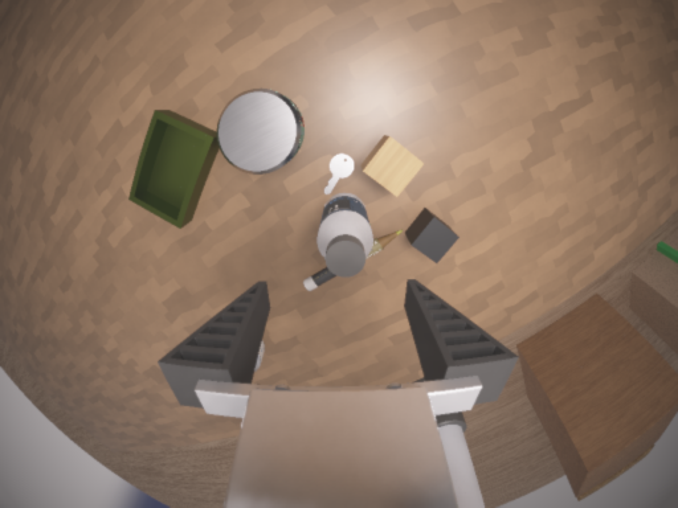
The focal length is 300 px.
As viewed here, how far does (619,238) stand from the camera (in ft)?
1.080

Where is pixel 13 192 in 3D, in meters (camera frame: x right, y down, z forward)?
(-0.595, -0.113, 0.303)

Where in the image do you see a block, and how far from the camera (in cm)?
[391,164], 26.3 cm

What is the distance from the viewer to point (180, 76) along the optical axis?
258 millimetres

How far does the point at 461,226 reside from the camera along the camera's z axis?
0.330 meters

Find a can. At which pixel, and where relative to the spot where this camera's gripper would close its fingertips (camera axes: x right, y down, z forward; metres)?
[260, 131], offset (-0.073, -0.135, 0.105)

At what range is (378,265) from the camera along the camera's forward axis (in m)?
0.352

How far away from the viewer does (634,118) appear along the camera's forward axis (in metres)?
0.250

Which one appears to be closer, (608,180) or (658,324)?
(608,180)

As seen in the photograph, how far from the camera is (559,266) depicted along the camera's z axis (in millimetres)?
350

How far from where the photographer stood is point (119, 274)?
14.36 inches

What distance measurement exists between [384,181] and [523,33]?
253 mm

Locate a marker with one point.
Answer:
(325, 274)

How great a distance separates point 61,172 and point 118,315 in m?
0.250

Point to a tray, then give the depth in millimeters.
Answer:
[174,167], 300 millimeters

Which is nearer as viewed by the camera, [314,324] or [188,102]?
[188,102]

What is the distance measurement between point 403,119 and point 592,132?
26.8cm

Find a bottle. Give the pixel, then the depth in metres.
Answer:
[344, 234], 0.225 metres

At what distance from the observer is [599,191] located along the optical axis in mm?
301

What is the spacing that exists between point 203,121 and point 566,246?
49.2cm

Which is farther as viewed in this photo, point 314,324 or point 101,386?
point 101,386

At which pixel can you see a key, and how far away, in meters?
(339, 169), 0.302 meters

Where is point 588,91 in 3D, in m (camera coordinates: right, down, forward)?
(0.320, -0.208, 0.247)
